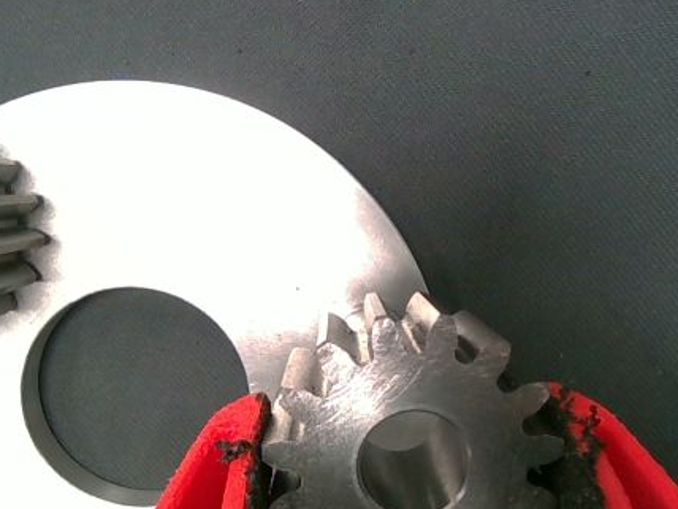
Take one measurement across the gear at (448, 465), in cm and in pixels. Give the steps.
Actual size ≈ 4.0 cm
Opposite edges: (275, 411), (551, 498)
Size in the image = √((551 - 275)² + (498 - 411)²) = 289 px
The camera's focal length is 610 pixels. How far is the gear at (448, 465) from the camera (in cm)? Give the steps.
Depth = focal length × actual size / size in the image = 610 × 4.0 / 289 = 8.4 cm
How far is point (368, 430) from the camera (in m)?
0.08
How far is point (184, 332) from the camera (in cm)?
13.7
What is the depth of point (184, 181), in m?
0.13
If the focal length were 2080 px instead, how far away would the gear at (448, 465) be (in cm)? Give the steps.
Depth = focal length × actual size / size in the image = 2080 × 4.0 / 289 = 28.8 cm
